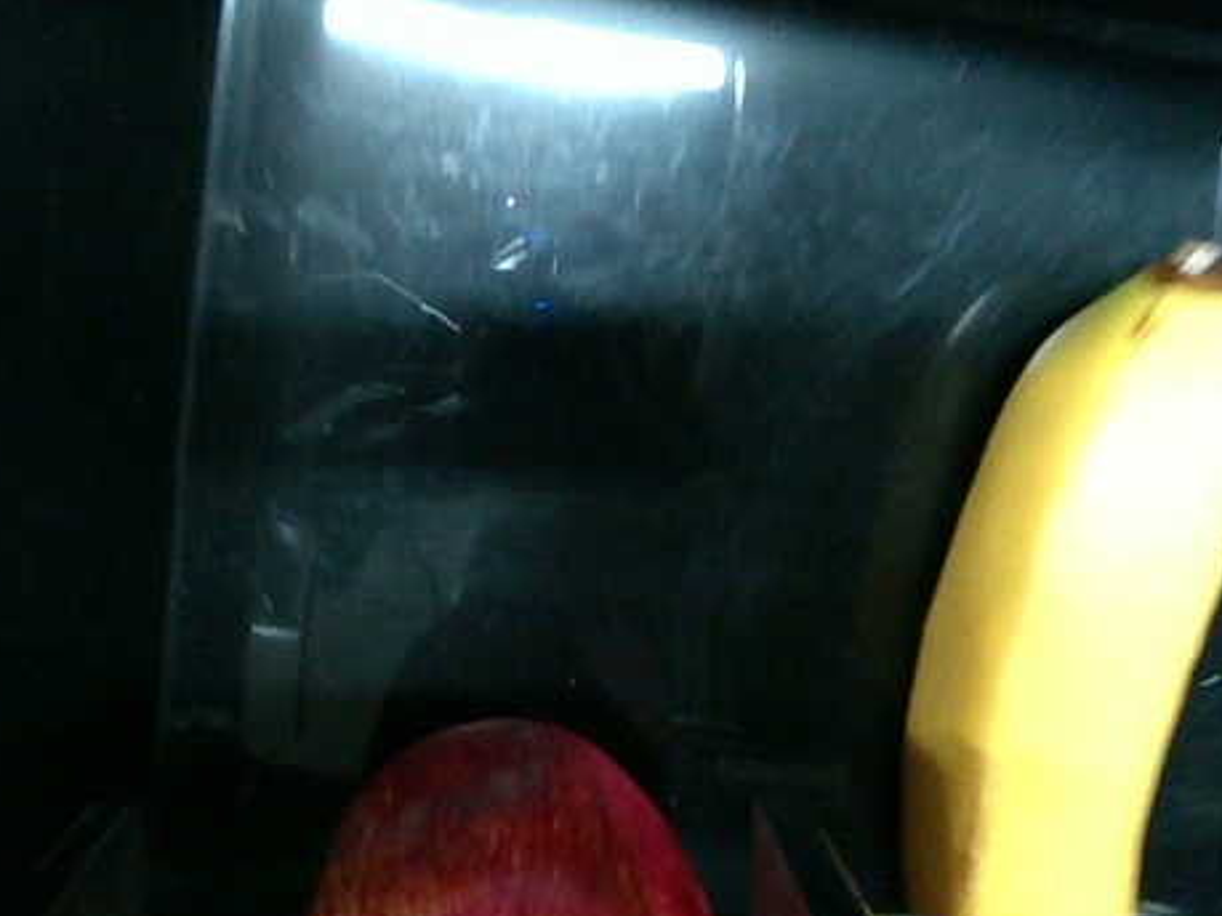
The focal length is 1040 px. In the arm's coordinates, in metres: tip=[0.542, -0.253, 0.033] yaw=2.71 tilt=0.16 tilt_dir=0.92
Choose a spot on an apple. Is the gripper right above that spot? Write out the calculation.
Apple: pixel (515, 906)
Where the gripper would land: (454, 825)
Gap right in the picture ≈ 0.010 m
Gap up in the picture ≈ -0.003 m
Picture right, in the arm's axes = (cos(yaw), sin(yaw)) = (cos(2.71), sin(2.71)) = (-0.908, 0.418)
Picture up, in the arm's axes = (-sin(yaw), cos(yaw)) = (-0.418, -0.908)
Move = gap right × picture right + gap up × picture up = 0.010 × (-0.908, 0.418) + (-0.003) × (-0.418, -0.908) = (-0.008, 0.007) m
Goal = tip + move = (0.542, -0.253) + (-0.008, 0.007) = (0.534, -0.246) m
Length of the move = √((-0.008)² + 0.007²) = 0.011 m
Lined up (within 0.02 m)? 0.011 < 0.02, so yes
